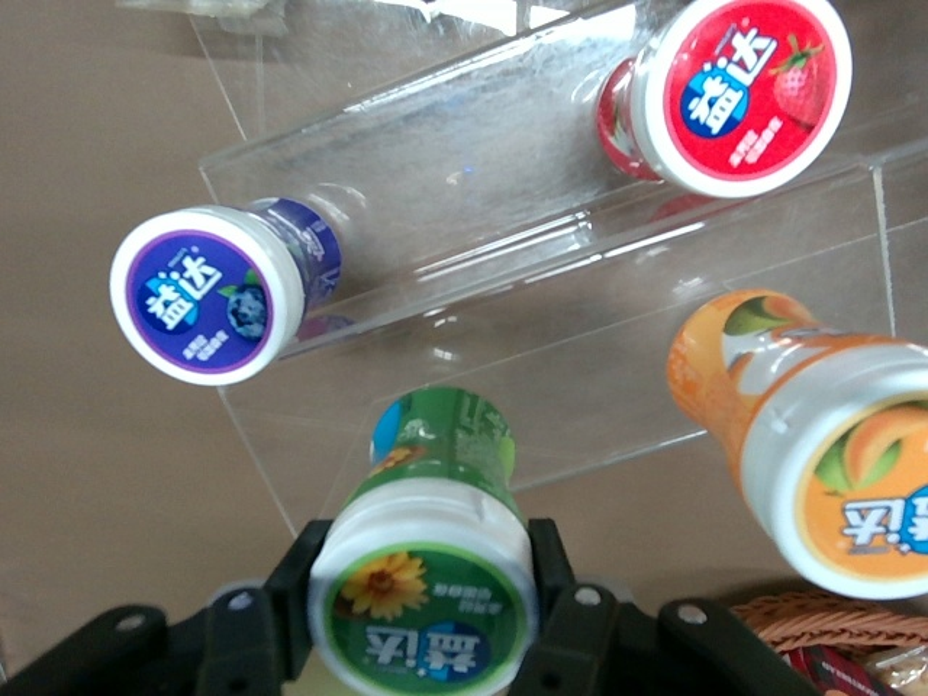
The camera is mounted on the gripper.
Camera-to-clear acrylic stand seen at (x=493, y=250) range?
approximately 32.5 centimetres
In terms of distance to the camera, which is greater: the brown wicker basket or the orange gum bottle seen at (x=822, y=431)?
the brown wicker basket
